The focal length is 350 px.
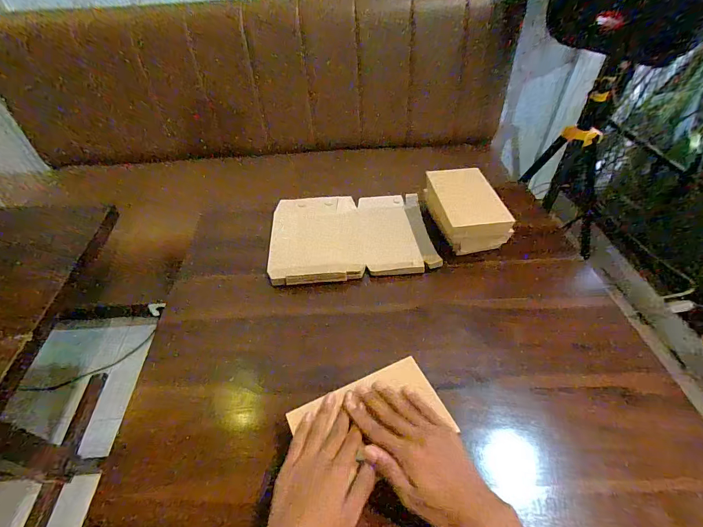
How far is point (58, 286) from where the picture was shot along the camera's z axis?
65.0 centimetres

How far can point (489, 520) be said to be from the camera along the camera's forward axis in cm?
34.6

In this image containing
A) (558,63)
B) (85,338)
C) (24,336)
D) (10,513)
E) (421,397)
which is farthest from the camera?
(558,63)

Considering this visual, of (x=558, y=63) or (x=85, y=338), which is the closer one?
(x=85, y=338)

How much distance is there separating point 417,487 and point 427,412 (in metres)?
0.085

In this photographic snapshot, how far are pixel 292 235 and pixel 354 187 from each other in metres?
0.205

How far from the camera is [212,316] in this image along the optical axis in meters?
0.581

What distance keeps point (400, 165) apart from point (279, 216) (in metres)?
0.314

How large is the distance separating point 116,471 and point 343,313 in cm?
38.2

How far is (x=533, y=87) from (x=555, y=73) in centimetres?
9.4

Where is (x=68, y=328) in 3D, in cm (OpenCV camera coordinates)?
(-54.7, 12.5, 67.2)

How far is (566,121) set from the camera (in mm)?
1571

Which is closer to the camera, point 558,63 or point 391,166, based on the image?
point 391,166

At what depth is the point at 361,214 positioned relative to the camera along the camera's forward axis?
77.1 cm

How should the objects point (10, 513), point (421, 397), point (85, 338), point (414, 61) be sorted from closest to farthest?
point (421, 397) < point (85, 338) < point (414, 61) < point (10, 513)

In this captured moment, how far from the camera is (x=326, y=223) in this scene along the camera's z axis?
752 mm

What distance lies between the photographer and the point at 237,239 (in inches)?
29.26

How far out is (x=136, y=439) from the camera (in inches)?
18.25

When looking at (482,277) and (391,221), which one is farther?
(391,221)

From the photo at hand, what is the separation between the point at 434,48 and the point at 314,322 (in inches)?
24.90

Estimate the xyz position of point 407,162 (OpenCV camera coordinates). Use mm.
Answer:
(134, -244, 838)

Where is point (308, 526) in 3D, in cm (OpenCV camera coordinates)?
(-4.1, 24.9, 33.1)

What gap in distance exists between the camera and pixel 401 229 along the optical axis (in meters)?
0.726
